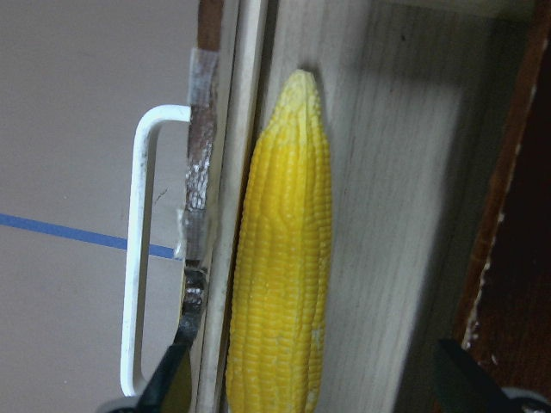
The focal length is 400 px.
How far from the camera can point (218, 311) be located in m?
0.167

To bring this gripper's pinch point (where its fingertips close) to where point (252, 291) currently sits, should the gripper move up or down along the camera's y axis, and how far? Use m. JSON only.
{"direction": "up", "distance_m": 0.023}

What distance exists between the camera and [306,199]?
159 mm

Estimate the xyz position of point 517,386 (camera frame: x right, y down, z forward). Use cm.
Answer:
(8.8, 6.5, 14.5)

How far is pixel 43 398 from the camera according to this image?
0.448 meters

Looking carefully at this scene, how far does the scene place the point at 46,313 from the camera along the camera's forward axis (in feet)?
1.422

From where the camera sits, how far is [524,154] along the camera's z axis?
0.126 m

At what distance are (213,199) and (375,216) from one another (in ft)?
0.340

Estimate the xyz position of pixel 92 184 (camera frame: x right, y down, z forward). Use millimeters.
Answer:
(-192, -24, 414)

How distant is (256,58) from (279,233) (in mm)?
67

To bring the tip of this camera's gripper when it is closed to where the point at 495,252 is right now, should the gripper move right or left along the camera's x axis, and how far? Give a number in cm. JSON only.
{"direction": "right", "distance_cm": 6.0}

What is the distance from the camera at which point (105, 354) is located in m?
0.441

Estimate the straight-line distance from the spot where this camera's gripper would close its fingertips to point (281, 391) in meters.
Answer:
0.026

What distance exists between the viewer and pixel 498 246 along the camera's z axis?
13.3cm

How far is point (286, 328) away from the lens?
16.6cm

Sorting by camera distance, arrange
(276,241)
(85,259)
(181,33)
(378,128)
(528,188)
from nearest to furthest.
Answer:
(528,188) < (276,241) < (378,128) < (181,33) < (85,259)

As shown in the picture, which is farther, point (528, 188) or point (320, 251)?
point (320, 251)

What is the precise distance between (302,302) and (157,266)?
29.7 centimetres

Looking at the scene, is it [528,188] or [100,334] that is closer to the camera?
[528,188]

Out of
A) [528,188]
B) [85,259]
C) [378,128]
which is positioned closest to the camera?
[528,188]

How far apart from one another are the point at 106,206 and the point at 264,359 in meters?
0.310

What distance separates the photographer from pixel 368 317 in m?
0.230

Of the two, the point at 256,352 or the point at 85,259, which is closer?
the point at 256,352

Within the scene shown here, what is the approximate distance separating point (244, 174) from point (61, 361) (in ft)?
1.336

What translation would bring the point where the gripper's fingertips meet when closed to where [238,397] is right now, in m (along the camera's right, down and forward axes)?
(-0.030, 0.026, 0.015)

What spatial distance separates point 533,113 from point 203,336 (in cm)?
14.5

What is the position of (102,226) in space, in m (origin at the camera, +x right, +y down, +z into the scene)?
(-0.184, 0.020, 0.420)
